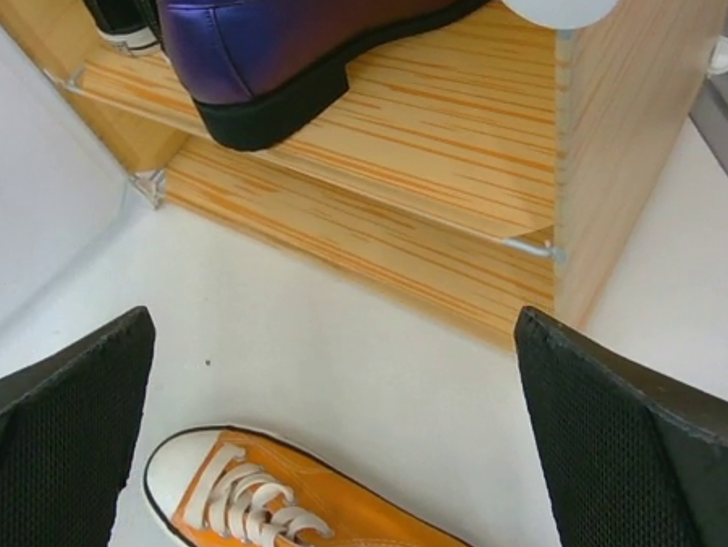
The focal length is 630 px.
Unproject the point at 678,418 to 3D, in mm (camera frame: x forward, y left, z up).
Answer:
(86, -41, -19)

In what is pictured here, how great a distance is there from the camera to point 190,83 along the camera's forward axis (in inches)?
13.63

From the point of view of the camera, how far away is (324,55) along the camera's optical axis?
35.8cm

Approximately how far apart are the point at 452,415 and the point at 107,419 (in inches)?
13.12

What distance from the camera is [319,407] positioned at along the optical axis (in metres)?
0.453

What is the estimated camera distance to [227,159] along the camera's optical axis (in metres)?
0.569

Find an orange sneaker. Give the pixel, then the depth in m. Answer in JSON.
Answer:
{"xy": [308, 530], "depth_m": 0.350}

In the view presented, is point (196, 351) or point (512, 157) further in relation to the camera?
point (196, 351)

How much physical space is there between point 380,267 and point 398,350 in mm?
62

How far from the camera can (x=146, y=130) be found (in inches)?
21.56

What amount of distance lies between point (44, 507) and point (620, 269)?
417 mm

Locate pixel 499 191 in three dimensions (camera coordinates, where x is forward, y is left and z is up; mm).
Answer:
(317, -67, 41)

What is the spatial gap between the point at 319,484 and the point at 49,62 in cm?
35.4

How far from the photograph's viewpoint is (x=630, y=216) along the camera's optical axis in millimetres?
407

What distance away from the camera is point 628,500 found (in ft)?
0.313

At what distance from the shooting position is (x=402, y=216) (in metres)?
0.488

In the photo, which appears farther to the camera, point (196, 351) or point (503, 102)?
point (196, 351)

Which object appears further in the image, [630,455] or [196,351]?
[196,351]
